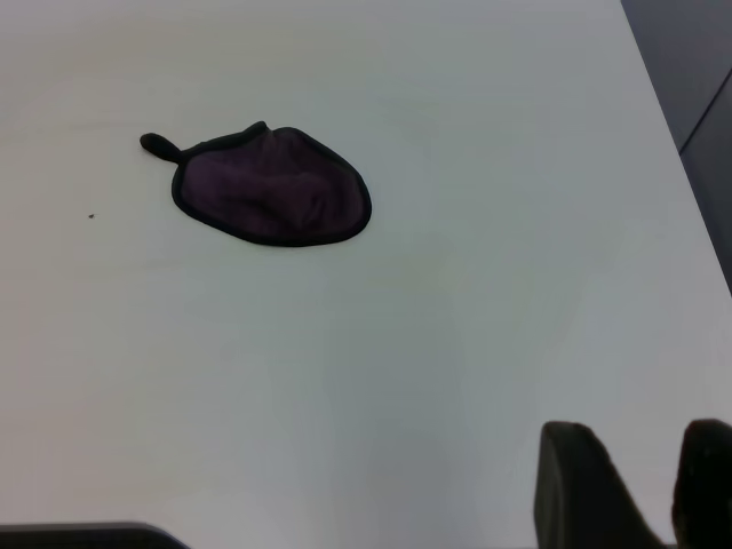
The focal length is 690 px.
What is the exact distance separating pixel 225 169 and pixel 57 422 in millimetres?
234

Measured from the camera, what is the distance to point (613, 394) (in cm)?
51.3

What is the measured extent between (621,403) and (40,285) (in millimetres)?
440

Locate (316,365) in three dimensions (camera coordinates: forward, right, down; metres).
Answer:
(0.510, -0.032, 0.062)

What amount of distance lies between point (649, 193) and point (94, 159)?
1.578 ft

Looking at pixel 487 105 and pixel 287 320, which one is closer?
pixel 287 320

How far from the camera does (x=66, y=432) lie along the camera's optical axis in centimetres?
47.2

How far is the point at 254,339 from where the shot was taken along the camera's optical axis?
51.8 centimetres

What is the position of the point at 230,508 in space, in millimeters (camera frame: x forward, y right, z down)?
(453, -84, 148)

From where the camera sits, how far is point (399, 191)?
60.0 cm

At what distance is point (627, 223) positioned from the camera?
0.598m

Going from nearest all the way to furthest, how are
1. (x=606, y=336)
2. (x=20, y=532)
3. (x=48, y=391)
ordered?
1. (x=20, y=532)
2. (x=48, y=391)
3. (x=606, y=336)

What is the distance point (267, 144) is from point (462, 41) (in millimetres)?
249

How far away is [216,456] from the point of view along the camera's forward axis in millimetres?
470

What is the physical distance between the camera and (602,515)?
0.091m

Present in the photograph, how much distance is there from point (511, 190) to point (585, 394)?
19.2cm

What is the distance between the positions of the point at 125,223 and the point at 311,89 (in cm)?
21.7

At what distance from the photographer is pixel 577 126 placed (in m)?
0.655

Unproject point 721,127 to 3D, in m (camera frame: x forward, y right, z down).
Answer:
(0.836, 0.430, -0.182)

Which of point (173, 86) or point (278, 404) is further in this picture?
point (173, 86)

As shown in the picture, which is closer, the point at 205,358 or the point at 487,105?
the point at 205,358

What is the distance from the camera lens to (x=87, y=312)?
52.0 cm

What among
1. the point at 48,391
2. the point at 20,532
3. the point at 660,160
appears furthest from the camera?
the point at 660,160
